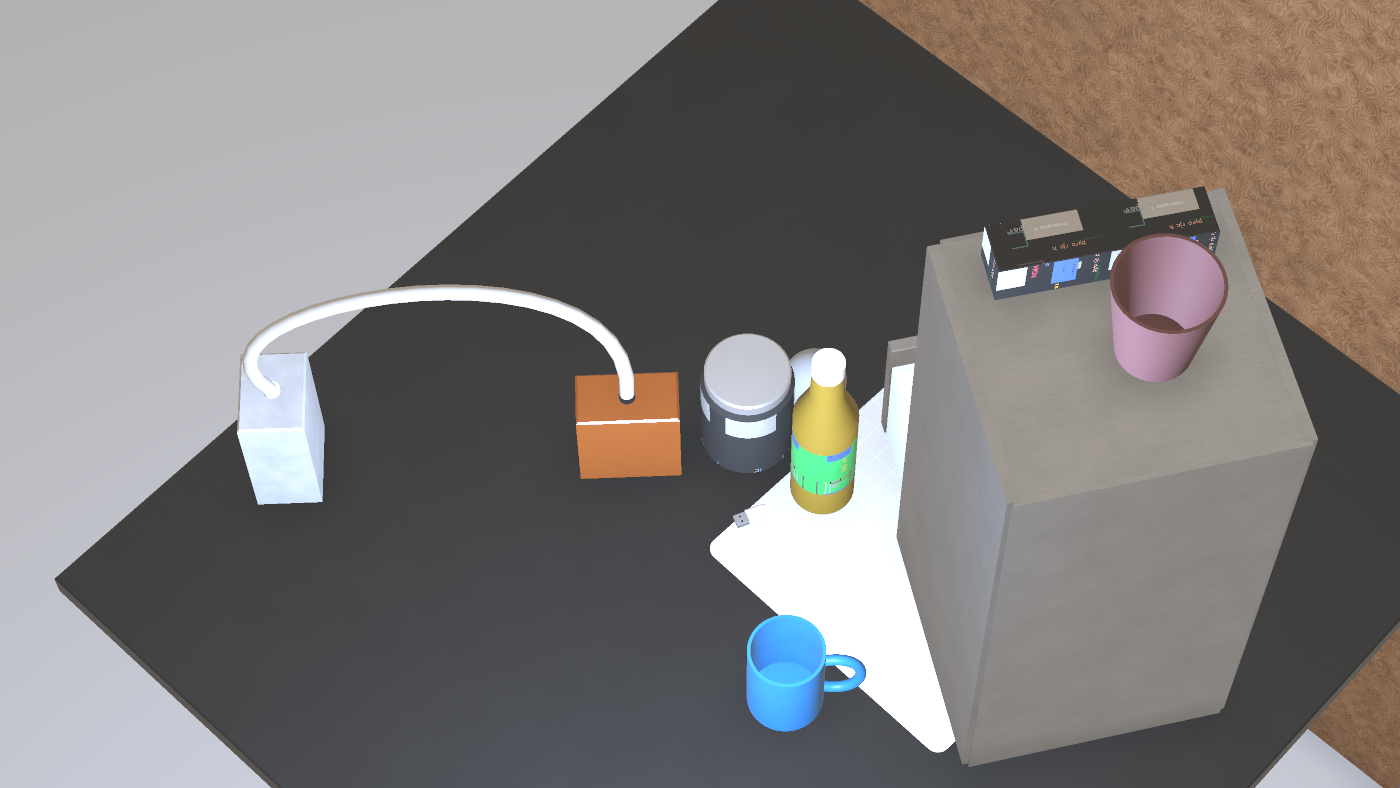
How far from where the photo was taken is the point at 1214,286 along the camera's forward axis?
2265 mm

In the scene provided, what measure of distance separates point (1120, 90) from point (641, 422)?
61.4cm

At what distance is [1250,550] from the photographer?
2.426 metres

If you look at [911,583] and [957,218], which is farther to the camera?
[957,218]

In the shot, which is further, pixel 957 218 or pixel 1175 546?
pixel 957 218

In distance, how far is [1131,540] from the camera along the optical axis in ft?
7.737

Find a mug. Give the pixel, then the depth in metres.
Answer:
(792,672), 2.741 metres

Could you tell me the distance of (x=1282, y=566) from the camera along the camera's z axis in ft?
9.165

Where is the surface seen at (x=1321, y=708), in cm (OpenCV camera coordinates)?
(56.1, 28.4, 272.9)

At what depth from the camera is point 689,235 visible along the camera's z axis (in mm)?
2978

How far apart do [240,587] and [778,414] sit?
0.522 metres

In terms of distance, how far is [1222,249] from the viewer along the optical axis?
7.774ft

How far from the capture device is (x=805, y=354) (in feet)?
9.334

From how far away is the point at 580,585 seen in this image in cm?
279.0

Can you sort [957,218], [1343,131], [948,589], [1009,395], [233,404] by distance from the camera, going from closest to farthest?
[1009,395], [948,589], [1343,131], [957,218], [233,404]

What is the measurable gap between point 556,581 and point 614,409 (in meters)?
0.172

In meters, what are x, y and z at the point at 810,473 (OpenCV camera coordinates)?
(0.101, 0.073, 2.759)

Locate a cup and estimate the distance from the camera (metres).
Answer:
(1164, 303), 2.325 metres

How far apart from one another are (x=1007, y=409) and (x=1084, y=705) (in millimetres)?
434
